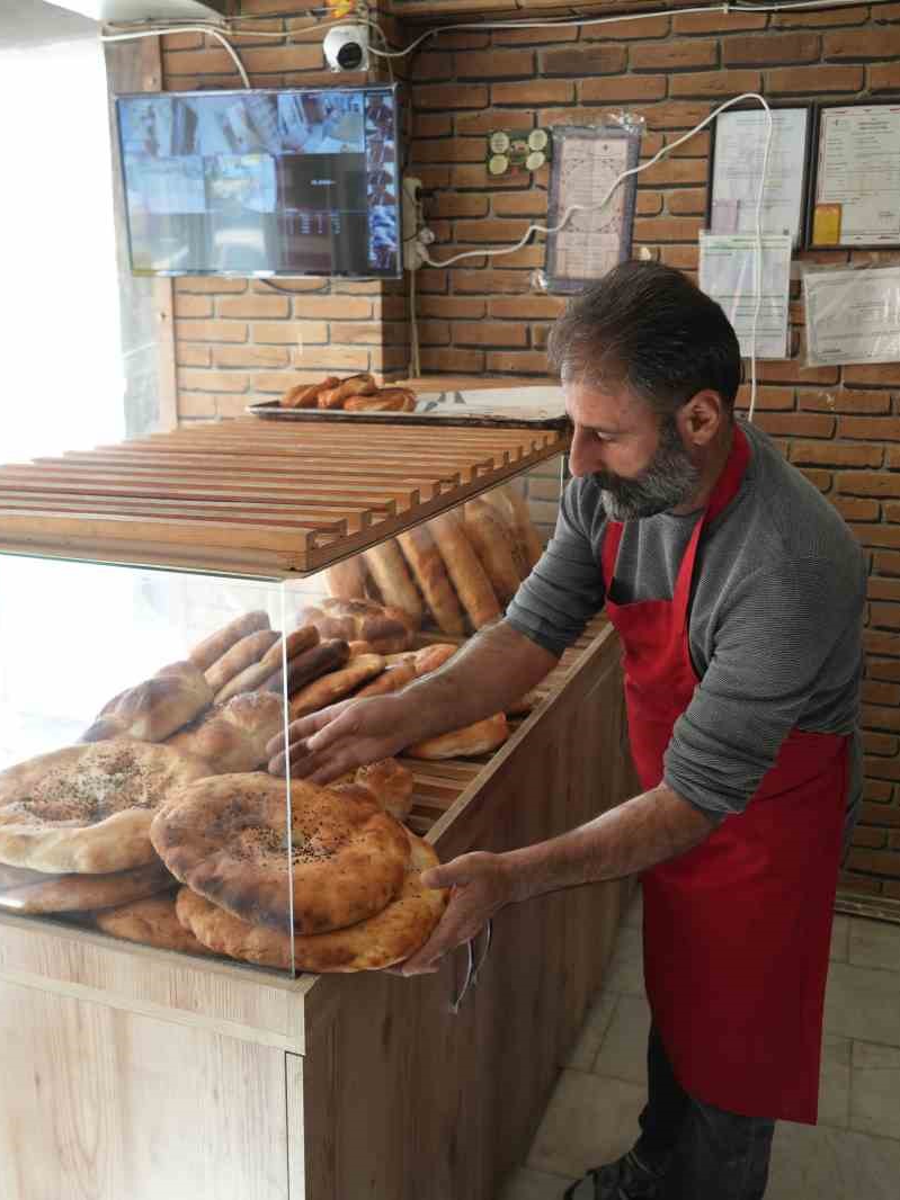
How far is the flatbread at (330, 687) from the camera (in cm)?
179.5
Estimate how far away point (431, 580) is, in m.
2.33
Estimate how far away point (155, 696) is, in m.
1.41
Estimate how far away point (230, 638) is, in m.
1.35
